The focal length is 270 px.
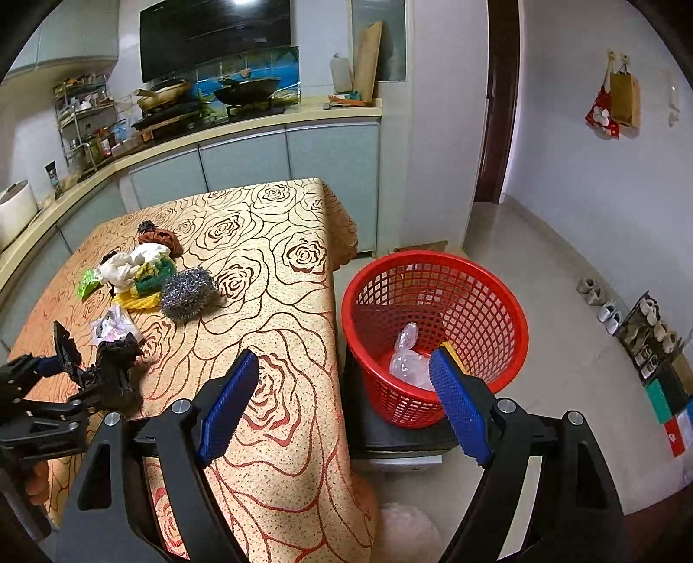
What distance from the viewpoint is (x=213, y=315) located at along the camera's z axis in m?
0.259

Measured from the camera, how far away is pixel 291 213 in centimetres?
42.0

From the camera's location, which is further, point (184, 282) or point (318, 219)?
point (318, 219)

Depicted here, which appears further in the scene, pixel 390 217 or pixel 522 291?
pixel 522 291

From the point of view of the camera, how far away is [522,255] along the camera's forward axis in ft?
4.722

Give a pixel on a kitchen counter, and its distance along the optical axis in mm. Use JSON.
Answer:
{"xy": [225, 130], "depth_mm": 836}

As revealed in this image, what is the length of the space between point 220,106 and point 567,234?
7.943 feet

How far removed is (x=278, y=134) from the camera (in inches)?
35.51

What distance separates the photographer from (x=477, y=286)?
32.0 cm

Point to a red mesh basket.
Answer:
(438, 312)

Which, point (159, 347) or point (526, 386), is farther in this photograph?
point (526, 386)

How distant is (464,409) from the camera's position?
0.250ft

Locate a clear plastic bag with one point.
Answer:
[405,360]

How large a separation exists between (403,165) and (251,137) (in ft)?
1.939

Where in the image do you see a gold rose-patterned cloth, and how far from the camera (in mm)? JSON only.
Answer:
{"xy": [277, 277], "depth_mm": 302}

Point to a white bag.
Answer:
[403,533]

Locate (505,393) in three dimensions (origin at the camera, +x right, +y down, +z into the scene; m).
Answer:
(0.616, 0.416, 0.822)

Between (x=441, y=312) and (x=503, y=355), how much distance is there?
0.134 m

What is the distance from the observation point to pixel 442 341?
0.397m

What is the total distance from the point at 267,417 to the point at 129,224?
22.77 inches

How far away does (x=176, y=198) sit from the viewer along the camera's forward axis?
94.9 cm

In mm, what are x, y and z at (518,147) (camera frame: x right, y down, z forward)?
(1433, -1127, 1638)
